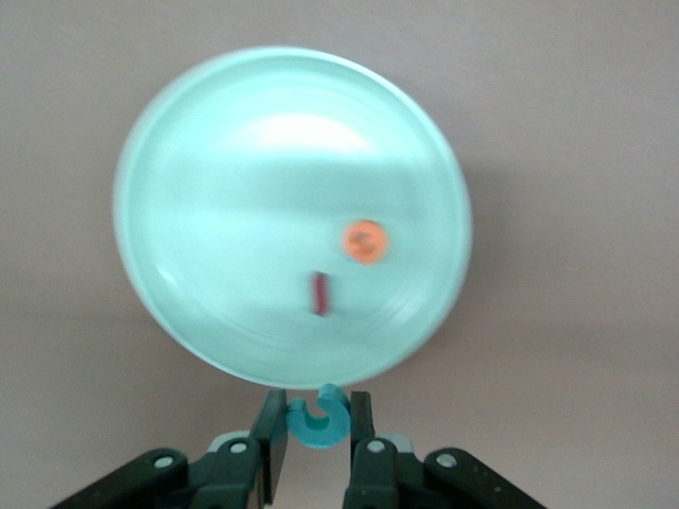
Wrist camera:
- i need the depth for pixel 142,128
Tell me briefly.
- Depth: 8.5 inches.
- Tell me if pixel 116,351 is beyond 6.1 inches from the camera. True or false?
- True
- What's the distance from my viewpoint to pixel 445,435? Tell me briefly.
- Roughly 12.0 inches from the viewpoint.
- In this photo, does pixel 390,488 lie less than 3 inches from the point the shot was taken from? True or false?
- False
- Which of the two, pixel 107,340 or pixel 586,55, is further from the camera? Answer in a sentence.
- My answer is pixel 107,340.
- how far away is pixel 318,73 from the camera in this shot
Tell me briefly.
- About 8.3 inches from the camera.
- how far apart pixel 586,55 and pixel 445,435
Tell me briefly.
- Straight line: 10.3 inches.
